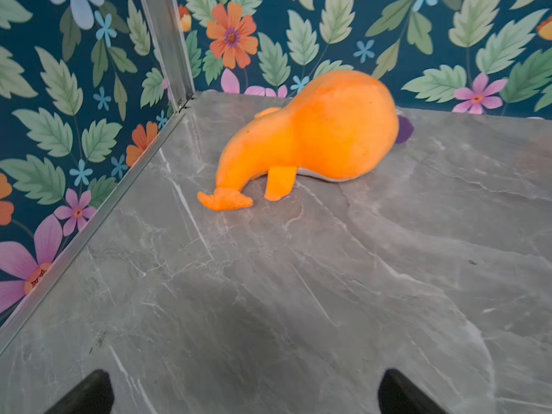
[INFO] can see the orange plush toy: Yes.
